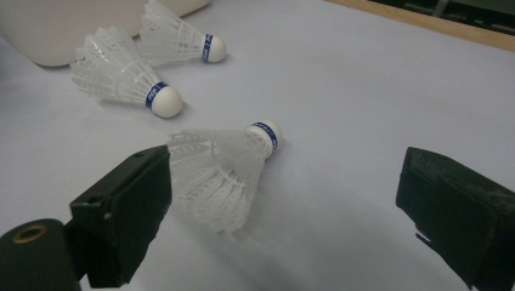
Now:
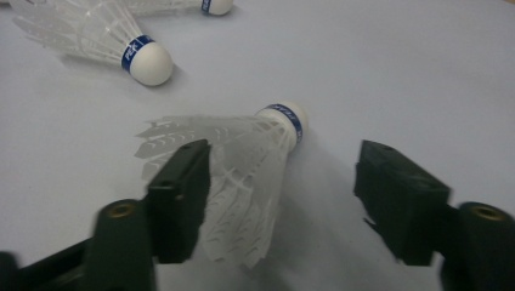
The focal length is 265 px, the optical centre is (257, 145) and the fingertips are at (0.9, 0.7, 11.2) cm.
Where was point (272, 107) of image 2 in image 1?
[254, 124]
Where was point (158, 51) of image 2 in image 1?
[171, 92]
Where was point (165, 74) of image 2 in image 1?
[177, 109]
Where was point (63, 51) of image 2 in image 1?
[102, 97]
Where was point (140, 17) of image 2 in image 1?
[156, 68]
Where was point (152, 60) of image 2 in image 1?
[167, 99]
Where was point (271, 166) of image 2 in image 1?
[250, 164]
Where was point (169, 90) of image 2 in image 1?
[180, 120]
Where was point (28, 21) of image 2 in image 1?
[82, 78]
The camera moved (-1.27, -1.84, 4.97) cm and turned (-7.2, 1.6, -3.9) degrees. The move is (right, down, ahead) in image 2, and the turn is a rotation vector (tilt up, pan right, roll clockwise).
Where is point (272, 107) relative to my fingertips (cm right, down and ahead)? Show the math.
Same point in image 1: (254, 124)
Lens distortion: small
Without the rotation = (254, 124) rotated by (7.2, -1.6, 3.9) degrees = (249, 90)
Shift in x = 249 - 272 = -23 px
Pixels from centre = 249 - 257 = -8 px
Depth = (focal length · move right - pixels from centre · move ahead) / shift = (265 · (-1.27) - (-8) · 4.97) / (-23) = (-336.55 - (-39.76)) / (-23) = -296.79 / (-23) = 12.9 cm
Right of the camera = (x - centre x) · depth / focal length = (272 - 257) · 12.9 / 265 = 0.7 cm
Down from the camera = (y - centre y) · depth / focal length = (107 - 145) · 12.9 / 265 = -1.8 cm
From the fingertips = (right, down, depth) - fingertips = (0.7, -1.8, 12.9) - (0.9, 0.7, 11.2) = (-0.2, -2.5, 1.7) cm
Between the fingers? no
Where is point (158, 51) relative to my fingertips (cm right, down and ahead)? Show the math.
Same point in image 1: (171, 92)
Lens distortion: small
Without the rotation = (171, 92) rotated by (7.2, -1.6, 3.9) degrees = (165, 49)
Shift in x = 165 - 158 = 7 px, too small to triangulate
Estimated depth ≈ 15.3 cm
Right of the camera = (x - centre x) · depth / focal length = (158 - 257) · 15.3 / 265 = -5.7 cm
Down from the camera = (y - centre y) · depth / focal length = (51 - 145) · 15.3 / 265 = -5.4 cm
From the fingertips = (right, down, depth) - fingertips = (-5.7, -5.4, 15.3) - (0.9, 0.7, 11.2) = (-6.6, -6.1, 4.1) cm
Between the fingers? no
